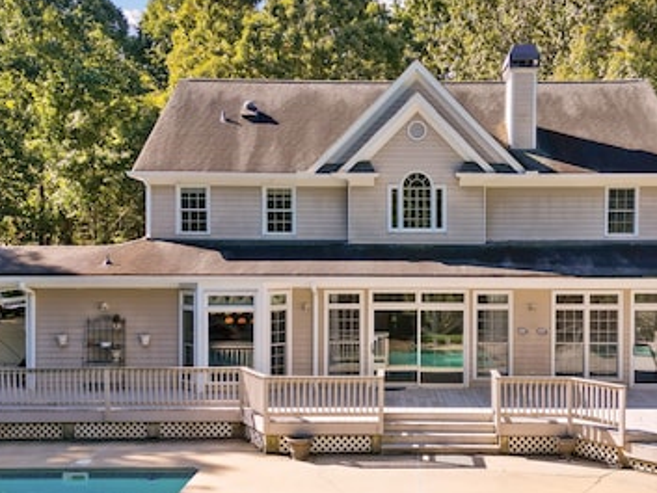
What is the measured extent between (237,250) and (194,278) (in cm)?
187

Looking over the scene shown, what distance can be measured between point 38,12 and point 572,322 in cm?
2945

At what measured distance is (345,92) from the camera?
21.5 m

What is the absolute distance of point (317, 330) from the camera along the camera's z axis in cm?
1754

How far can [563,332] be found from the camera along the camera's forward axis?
17134 mm

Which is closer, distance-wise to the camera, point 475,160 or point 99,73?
point 475,160

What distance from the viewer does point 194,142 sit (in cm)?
1980

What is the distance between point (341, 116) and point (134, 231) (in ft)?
49.7

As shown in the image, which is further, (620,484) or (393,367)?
(393,367)

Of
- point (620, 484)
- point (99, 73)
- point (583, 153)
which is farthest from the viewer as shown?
point (99, 73)

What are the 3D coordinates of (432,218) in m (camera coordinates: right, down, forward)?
(2.63, -0.70, 18.42)

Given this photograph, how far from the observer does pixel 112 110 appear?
29344 millimetres

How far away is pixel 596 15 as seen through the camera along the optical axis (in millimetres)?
28878

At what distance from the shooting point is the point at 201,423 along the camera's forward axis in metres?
15.3

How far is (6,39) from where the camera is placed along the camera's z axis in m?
33.9

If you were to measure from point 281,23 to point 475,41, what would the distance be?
8.98 metres

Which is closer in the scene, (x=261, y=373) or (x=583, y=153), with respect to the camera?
(x=261, y=373)

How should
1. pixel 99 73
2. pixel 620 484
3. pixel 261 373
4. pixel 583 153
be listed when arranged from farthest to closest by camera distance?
pixel 99 73 > pixel 583 153 > pixel 261 373 > pixel 620 484

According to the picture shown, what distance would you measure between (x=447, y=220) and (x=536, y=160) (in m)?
2.82

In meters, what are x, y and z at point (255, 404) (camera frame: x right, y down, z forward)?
(-1.40, 3.11, 14.65)

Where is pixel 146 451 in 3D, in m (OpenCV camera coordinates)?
(-3.47, 3.95, 14.54)

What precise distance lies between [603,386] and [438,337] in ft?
15.9

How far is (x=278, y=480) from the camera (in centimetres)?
1243
